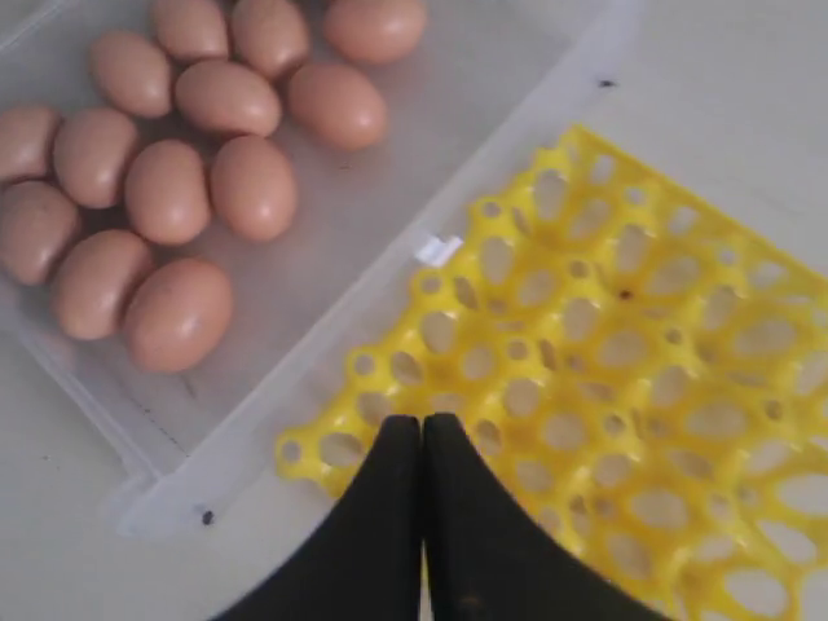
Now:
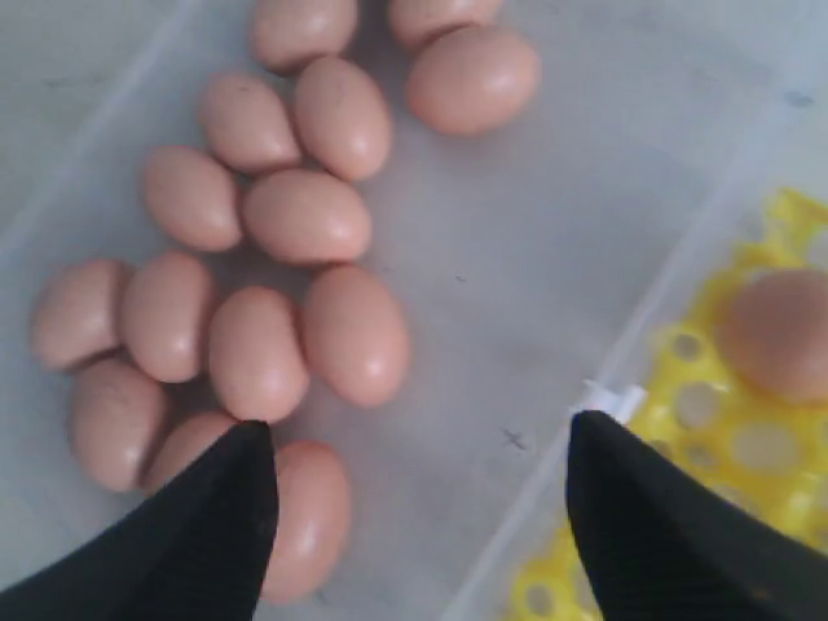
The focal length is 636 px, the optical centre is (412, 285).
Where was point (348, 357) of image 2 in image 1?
[245, 195]
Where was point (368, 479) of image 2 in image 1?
[244, 312]
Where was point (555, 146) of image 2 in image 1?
[430, 91]
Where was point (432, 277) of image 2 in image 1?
[321, 170]
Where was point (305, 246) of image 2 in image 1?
[222, 115]
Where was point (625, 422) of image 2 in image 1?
[445, 265]
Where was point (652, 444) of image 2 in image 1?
[461, 282]
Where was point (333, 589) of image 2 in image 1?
[201, 392]
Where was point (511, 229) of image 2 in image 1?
[388, 144]
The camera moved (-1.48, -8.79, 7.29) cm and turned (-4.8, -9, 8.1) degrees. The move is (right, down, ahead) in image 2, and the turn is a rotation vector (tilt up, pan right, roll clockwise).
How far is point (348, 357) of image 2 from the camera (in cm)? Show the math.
Match in image 1: (245, 195)
Lens distortion: small
Corrected for the turn = (245, 195) rotated by (4.8, 9, -8.1) degrees = (332, 161)
Disparity in y = 161 - 357 = -196 px
Pixels from centre = 161 - 285 = -124 px
Depth = (focal length × move down - pixels from centre × move ahead) / disparity = (636 × (-8.79) - (-124) × 7.29) / (-196) = (-5590.44 - (-903.96)) / (-196) = -4686.48 / (-196) = 23.9 cm
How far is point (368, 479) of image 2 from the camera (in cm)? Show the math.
Match in image 1: (244, 312)
Lens distortion: small
Corrected for the turn = (244, 312) rotated by (4.8, 9, -8.1) degrees = (349, 275)
Disparity in y = 275 - 479 = -204 px
Pixels from centre = 275 - 285 = -10 px
Depth = (focal length × move down - pixels from centre × move ahead) / disparity = (636 × (-8.79) - (-10) × 7.29) / (-204) = (-5590.44 - (-72.9)) / (-204) = -5517.54 / (-204) = 27.0 cm
